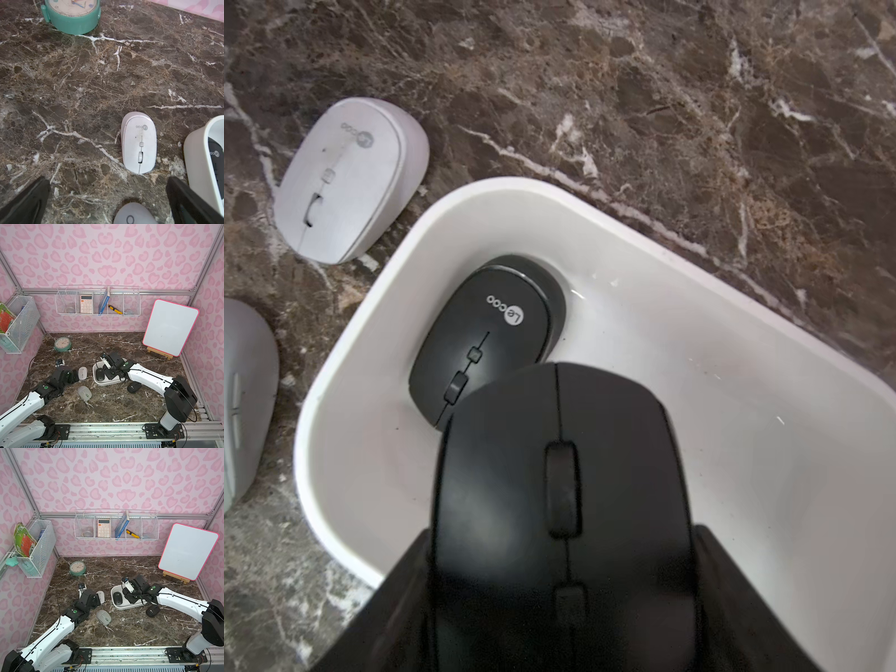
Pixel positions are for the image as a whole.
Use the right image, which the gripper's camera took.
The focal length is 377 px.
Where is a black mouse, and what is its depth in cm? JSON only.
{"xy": [561, 465], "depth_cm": 7.5}
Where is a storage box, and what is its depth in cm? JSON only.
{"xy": [694, 347], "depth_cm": 20.9}
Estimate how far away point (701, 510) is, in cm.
21.1
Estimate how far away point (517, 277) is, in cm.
19.5
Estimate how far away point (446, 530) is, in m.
0.075
